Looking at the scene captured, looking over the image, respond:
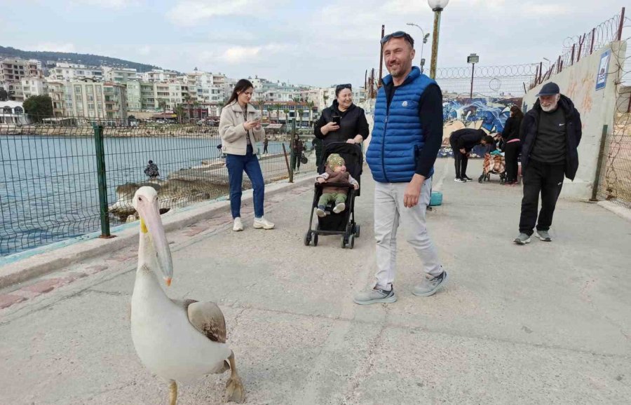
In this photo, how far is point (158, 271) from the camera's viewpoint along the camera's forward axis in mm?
1740

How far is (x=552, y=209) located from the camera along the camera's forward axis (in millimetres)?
5145

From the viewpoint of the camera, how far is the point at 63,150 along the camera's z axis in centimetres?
551

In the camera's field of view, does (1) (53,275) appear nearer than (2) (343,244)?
Yes

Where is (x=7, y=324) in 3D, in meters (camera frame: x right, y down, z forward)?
(-2.26, 0.89, 2.88)

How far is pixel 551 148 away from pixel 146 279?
4.93 m

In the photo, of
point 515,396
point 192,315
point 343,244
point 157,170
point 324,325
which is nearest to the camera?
point 192,315

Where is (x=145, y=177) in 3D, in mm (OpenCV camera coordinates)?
(-3597, -527, 8320)

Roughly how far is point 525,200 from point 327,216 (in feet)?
8.44

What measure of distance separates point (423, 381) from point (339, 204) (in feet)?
8.91

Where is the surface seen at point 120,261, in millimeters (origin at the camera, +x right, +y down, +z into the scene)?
(-2101, 637, 4230)

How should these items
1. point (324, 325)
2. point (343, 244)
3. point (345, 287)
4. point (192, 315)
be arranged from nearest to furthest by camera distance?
point (192, 315) → point (324, 325) → point (345, 287) → point (343, 244)

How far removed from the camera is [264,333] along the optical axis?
283 centimetres

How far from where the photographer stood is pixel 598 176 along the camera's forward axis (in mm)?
7844

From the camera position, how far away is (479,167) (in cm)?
1527

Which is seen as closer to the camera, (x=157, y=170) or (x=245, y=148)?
(x=245, y=148)

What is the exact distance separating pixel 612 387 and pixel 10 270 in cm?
469

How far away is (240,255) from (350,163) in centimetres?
189

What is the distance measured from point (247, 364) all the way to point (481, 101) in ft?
65.6

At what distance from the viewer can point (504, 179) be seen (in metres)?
10.7

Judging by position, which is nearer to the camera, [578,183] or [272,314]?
[272,314]

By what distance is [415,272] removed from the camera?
4047mm

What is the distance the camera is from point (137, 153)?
6.21 meters
